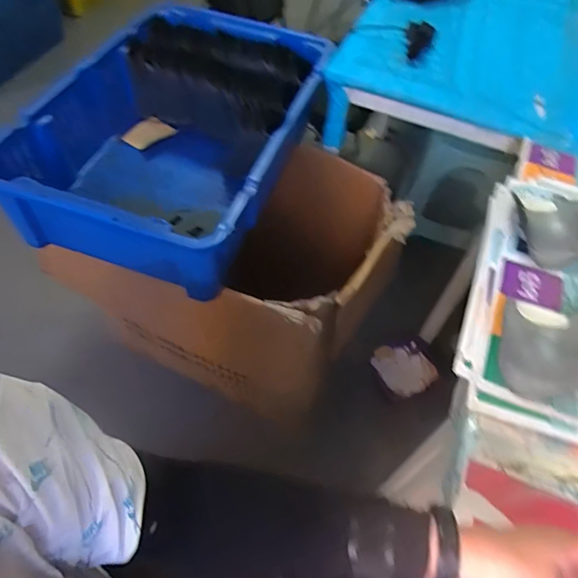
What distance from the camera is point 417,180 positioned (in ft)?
5.31

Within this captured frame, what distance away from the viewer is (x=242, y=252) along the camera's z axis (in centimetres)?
141.2

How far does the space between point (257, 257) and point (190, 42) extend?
0.59m

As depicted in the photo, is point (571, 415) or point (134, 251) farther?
point (134, 251)

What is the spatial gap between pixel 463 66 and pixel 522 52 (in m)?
0.21

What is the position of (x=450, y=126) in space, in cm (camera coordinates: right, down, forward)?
(33.9, -33.9, 99.3)

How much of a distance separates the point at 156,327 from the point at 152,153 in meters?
0.41

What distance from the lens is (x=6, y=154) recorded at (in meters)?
0.82

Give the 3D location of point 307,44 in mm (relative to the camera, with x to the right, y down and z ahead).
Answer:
(41, -550, 1072)

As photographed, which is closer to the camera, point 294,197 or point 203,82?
point 203,82

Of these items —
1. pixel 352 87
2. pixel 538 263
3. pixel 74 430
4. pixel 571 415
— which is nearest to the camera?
pixel 74 430

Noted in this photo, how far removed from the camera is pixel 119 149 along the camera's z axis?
1035 mm

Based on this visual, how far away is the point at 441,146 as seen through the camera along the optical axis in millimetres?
1524

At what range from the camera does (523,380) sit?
57.2cm

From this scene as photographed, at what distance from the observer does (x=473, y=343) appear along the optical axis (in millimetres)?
602

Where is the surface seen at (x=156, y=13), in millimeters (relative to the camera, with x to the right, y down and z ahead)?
(-292, -603, 1044)

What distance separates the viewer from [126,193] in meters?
1.01

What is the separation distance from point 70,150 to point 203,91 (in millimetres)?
304

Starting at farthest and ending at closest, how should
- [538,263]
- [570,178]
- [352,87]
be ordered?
[352,87], [570,178], [538,263]

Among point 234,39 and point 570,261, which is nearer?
point 570,261

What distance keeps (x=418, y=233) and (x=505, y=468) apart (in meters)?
1.23

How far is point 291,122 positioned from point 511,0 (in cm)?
88.5

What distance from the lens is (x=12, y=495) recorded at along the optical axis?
236mm
